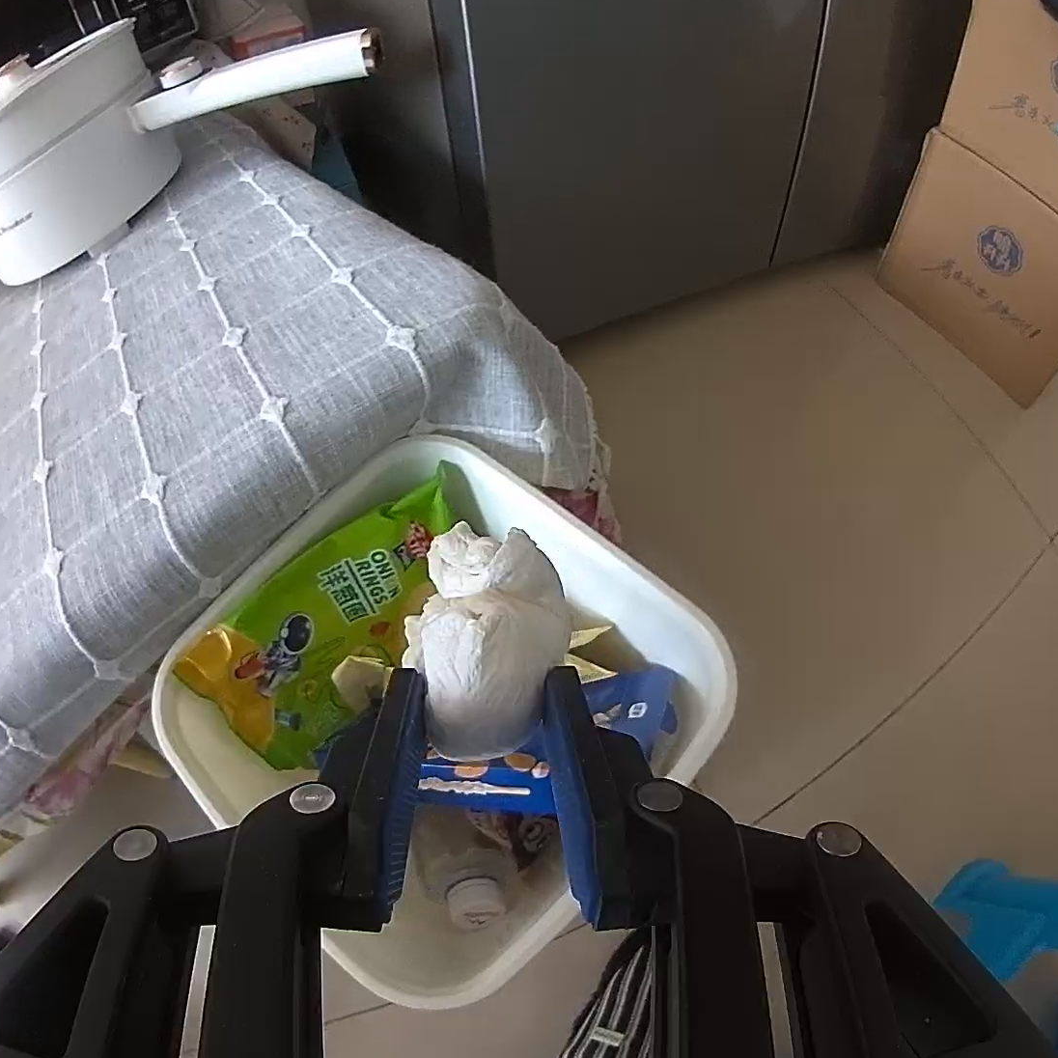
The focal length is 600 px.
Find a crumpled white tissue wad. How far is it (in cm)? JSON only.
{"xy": [490, 626], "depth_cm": 11.3}
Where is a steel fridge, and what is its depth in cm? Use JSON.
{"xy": [636, 78], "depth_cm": 39.0}
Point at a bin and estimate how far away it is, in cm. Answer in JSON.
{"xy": [712, 657], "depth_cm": 25.6}
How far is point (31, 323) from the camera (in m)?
0.366
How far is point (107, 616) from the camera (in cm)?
24.1
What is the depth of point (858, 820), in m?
0.422
